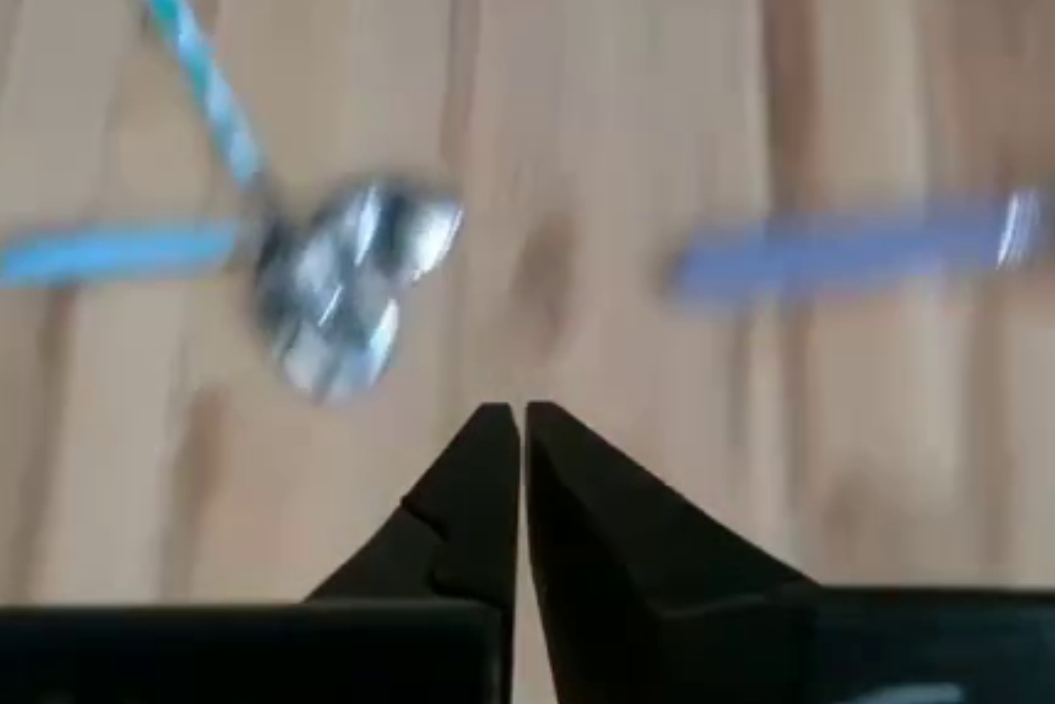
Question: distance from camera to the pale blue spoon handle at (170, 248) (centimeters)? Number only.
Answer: 26.4

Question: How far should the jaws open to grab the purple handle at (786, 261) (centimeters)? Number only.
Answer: 2.1

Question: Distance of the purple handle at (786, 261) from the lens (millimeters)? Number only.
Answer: 224

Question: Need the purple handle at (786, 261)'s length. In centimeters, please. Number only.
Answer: 8.7

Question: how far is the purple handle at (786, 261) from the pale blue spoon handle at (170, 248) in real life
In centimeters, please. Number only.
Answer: 19.2

